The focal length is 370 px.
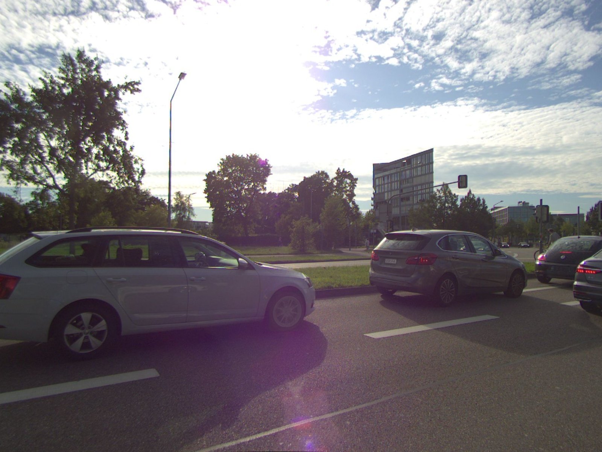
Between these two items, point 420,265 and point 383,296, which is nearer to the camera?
point 420,265

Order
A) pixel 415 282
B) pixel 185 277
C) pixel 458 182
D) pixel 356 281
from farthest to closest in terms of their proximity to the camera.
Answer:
1. pixel 458 182
2. pixel 356 281
3. pixel 415 282
4. pixel 185 277

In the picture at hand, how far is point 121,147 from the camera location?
1913 cm

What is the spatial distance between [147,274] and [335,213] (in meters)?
40.4

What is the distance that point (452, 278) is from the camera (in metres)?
8.14

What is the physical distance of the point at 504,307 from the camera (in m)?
7.64

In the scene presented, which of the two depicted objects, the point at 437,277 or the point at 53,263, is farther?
the point at 437,277

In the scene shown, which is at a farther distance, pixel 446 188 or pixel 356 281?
pixel 446 188

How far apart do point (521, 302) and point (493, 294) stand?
851 millimetres

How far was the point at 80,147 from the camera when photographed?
1994cm

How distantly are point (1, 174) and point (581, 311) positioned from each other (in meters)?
24.1

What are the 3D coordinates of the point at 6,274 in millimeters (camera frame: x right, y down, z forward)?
(-3093, 491, 3723)

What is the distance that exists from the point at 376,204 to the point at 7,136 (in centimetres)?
2841

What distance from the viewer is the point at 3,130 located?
1650 centimetres

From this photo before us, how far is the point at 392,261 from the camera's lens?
8075mm

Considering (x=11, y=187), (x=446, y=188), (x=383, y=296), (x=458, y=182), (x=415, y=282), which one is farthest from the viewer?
(x=446, y=188)

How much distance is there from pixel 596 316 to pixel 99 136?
71.4 feet

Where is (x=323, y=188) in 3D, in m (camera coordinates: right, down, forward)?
(4.57, -7.31, 76.91)

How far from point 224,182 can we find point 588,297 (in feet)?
245

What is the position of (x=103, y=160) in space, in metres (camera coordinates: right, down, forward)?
(-11.39, -3.63, 20.76)

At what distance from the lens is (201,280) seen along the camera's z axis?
4.80 m

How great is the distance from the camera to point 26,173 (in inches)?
762

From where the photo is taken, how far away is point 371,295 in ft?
28.3
